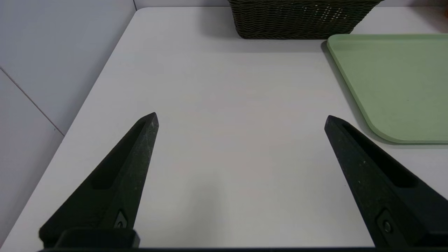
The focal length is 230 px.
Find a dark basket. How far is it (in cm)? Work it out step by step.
Pixel: (274, 19)
Endpoints: (234, 19), (361, 19)
Size in pixels = 361 - 234 = 127 px
Actual size ≈ 23.9 cm
Distance from the camera = focal length × actual size / size in pixels = 230 × 23.9 / 127 = 43.3 cm
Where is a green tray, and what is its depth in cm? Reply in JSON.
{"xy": [392, 65], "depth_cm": 40.4}
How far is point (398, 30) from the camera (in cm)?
48.7
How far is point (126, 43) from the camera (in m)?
0.461
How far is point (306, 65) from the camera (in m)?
0.409
